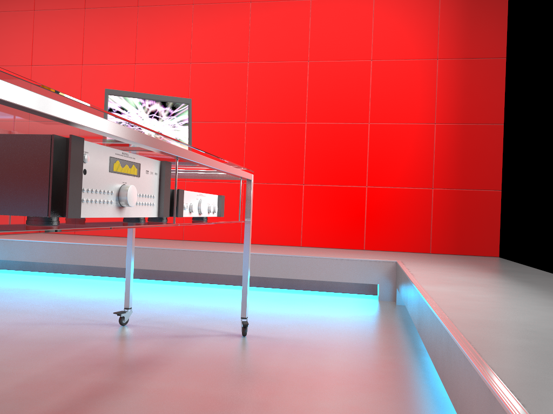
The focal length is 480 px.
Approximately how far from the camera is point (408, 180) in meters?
3.71

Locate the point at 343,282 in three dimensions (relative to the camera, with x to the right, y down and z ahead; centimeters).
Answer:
(44, 50, 319)

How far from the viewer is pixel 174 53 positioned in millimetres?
4064

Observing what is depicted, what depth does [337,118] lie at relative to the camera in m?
3.81

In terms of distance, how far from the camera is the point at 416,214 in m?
3.69

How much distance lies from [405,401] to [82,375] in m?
0.96

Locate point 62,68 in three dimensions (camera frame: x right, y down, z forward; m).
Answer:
(-1.89, -1.23, 4.25)

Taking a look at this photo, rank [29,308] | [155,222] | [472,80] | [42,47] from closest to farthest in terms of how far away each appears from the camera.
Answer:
[155,222] < [29,308] < [472,80] < [42,47]

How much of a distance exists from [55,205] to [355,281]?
237 cm

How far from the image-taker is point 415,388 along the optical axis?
4.79 ft

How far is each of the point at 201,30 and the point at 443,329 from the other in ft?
11.4

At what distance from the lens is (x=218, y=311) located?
96.2 inches

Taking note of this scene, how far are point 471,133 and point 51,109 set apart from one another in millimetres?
3466

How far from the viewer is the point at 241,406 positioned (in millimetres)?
1271

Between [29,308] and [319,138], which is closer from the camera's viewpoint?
[29,308]

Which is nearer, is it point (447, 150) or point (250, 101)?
point (447, 150)

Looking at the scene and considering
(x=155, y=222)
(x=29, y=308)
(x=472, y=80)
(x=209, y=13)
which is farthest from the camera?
(x=209, y=13)

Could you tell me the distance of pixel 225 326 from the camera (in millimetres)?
2133

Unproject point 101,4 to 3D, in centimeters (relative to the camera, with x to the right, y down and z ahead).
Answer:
(-154, -178, 420)

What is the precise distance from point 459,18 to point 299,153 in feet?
5.24

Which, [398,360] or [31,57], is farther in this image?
[31,57]

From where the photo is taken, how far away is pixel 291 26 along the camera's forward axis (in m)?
3.89

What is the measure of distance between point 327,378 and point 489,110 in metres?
2.85
